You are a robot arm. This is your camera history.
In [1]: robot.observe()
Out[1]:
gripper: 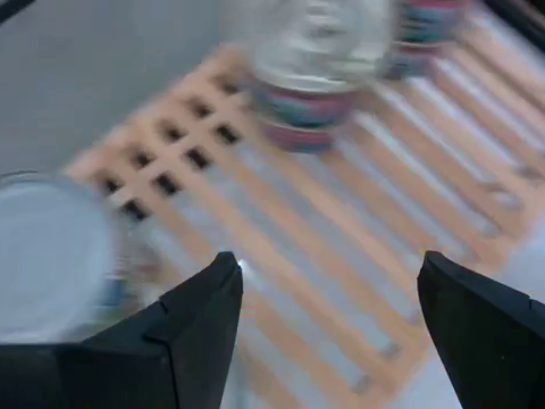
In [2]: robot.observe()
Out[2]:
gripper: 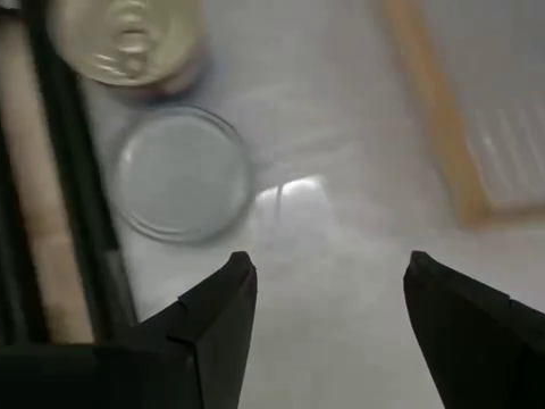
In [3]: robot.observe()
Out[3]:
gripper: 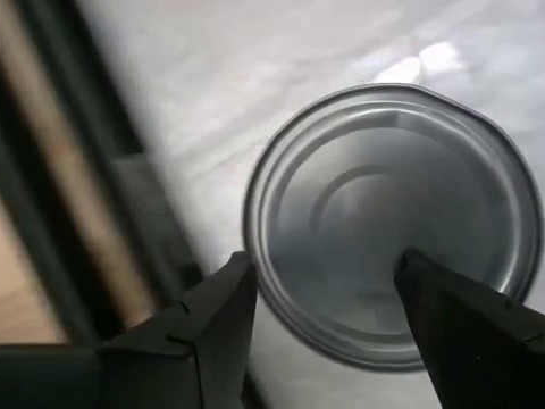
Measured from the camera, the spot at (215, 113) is 0.152 metres away.
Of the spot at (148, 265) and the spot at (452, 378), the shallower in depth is the spot at (452, 378).
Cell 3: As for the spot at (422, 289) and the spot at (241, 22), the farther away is the spot at (241, 22).
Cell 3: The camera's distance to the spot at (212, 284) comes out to 0.084 metres.
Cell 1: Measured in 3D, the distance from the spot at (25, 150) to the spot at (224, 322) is 1.396 metres.
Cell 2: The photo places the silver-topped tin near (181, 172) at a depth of 0.266 metres.
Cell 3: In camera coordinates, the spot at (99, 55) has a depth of 0.167 metres.
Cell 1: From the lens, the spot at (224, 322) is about 0.087 metres away.
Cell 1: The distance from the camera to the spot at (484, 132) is 0.258 metres.
